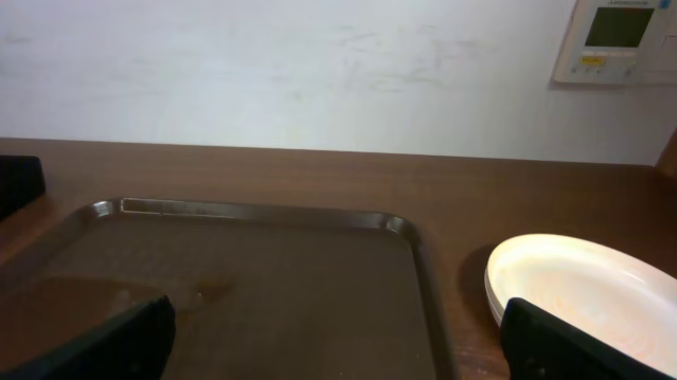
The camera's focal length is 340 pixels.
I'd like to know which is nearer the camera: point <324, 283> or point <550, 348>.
Point <550, 348> is closer to the camera.
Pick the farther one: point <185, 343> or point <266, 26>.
Point <266, 26> is more distant.
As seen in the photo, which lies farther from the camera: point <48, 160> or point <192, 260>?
Point <48, 160> is further away.
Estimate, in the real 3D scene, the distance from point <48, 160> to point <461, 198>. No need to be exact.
They're about 0.66 m apart.
